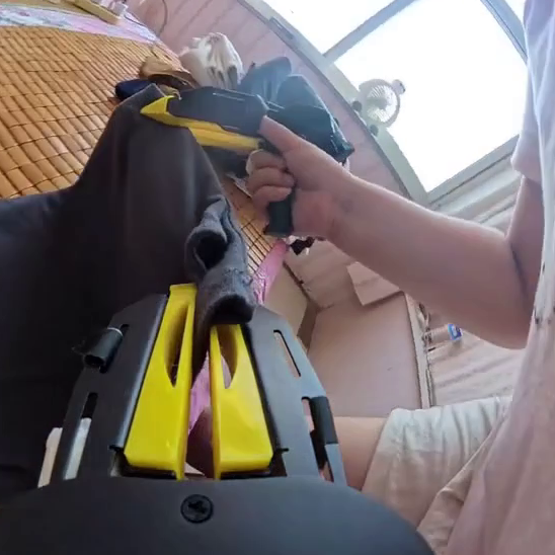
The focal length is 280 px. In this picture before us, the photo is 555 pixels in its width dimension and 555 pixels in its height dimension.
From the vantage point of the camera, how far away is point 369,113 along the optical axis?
1.411 m

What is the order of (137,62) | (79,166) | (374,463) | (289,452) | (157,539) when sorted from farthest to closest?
1. (137,62)
2. (79,166)
3. (374,463)
4. (289,452)
5. (157,539)

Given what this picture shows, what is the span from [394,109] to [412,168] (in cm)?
36.6

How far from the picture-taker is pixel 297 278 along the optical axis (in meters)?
2.004

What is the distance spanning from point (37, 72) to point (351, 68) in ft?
5.417

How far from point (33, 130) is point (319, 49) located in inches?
68.16

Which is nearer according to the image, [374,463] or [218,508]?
[218,508]

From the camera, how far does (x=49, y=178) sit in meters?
0.280

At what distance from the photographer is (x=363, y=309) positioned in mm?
1753

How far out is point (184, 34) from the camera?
4.310ft

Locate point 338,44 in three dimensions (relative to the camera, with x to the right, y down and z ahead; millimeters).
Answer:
(439, -1348, 1358)

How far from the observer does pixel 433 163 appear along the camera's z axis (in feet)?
5.188

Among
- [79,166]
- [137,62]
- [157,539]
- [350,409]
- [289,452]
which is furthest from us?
[350,409]

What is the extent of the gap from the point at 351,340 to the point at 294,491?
1.648 meters

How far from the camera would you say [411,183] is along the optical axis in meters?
1.614

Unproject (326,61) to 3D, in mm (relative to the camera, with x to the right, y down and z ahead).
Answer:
(358, -1260, 1423)

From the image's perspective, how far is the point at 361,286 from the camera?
168.5 centimetres

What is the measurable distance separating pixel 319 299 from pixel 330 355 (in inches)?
19.45

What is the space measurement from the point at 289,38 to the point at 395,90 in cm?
64.5

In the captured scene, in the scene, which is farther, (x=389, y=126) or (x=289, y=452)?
(x=389, y=126)

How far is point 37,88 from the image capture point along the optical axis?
1.037ft

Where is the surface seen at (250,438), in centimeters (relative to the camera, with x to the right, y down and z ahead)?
(-0.5, 4.0, 6.5)

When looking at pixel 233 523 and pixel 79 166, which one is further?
pixel 79 166
